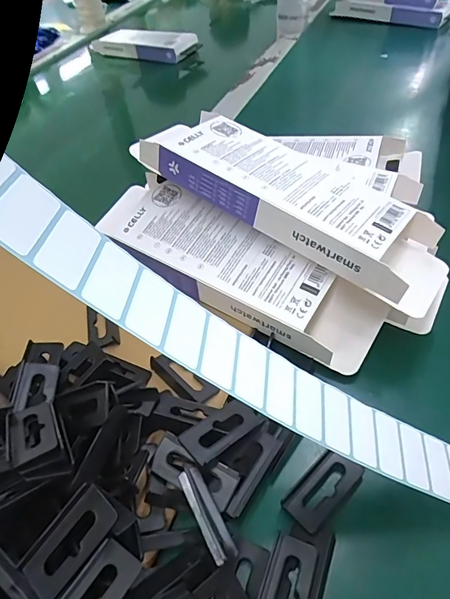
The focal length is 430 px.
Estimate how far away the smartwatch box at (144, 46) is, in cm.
77.9
